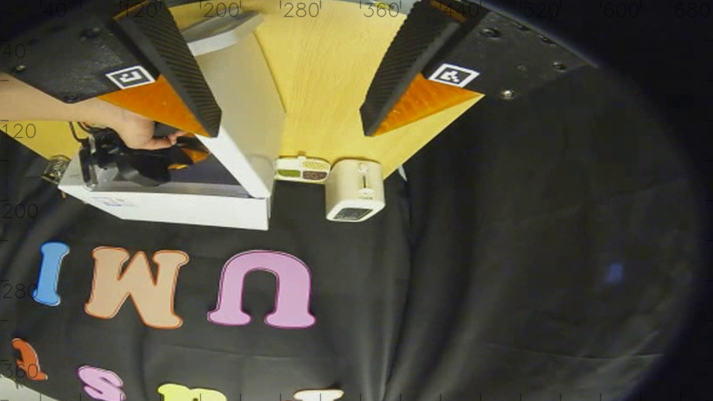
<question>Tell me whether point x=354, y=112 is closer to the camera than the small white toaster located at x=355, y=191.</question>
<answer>Yes</answer>
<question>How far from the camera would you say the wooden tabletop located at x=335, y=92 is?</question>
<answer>19.5 inches</answer>
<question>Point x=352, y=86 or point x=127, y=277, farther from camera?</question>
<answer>Point x=127, y=277</answer>
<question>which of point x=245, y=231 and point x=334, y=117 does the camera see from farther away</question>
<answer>Point x=245, y=231</answer>
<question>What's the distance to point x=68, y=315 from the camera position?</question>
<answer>16.7 inches</answer>
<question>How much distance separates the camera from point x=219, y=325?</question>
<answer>24.1 inches</answer>
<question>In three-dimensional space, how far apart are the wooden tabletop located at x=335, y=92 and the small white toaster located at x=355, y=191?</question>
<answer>10.9 inches</answer>
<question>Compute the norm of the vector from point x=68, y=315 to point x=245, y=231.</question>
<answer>28.0 inches</answer>
